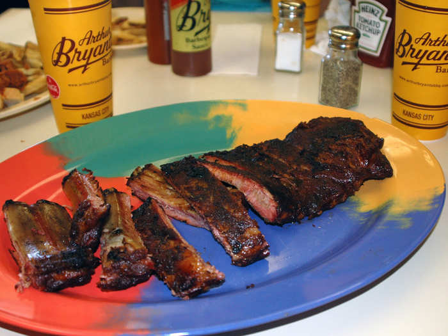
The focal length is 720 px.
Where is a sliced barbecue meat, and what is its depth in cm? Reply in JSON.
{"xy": [219, 210], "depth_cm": 67.1}
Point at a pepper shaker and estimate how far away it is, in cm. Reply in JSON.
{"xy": [341, 69], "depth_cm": 86.1}
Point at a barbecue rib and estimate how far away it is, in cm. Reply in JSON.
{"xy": [302, 169], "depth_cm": 71.2}
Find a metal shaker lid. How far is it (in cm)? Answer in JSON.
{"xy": [344, 37], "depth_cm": 83.8}
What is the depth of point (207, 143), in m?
0.800
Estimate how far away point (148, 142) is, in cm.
79.8
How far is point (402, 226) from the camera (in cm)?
65.8
